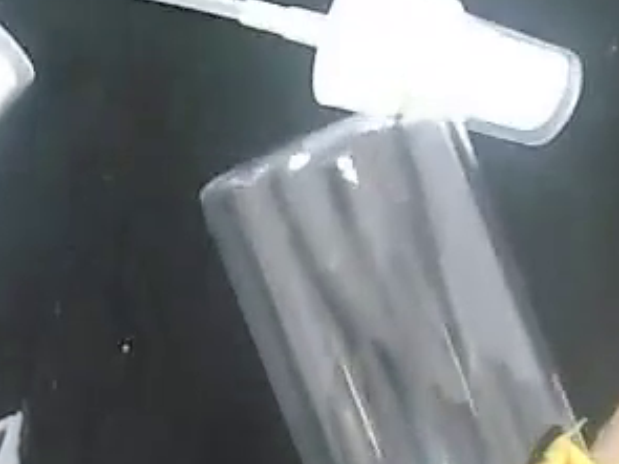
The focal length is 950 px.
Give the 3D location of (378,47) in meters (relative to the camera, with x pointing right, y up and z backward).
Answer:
(0.012, 0.034, -0.186)

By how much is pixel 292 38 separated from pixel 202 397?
71mm

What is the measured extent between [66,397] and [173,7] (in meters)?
0.077

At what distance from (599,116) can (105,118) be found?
0.313 ft

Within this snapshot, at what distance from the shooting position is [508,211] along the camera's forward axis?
193 mm

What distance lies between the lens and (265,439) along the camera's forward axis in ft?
0.577

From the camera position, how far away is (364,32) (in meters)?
0.186

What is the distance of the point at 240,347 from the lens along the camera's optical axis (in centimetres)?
17.8

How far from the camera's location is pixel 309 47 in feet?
0.621

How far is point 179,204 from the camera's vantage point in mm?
179

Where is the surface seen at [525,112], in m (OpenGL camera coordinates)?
(0.040, 0.022, -0.192)

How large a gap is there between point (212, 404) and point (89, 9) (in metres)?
0.078

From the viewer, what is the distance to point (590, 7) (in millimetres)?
203

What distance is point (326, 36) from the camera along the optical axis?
18.7 centimetres

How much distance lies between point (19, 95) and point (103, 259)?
0.035m

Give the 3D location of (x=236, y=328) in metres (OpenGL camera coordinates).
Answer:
(-0.013, -0.018, -0.178)

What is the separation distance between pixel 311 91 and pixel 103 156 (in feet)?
0.137

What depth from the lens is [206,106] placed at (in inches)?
7.21
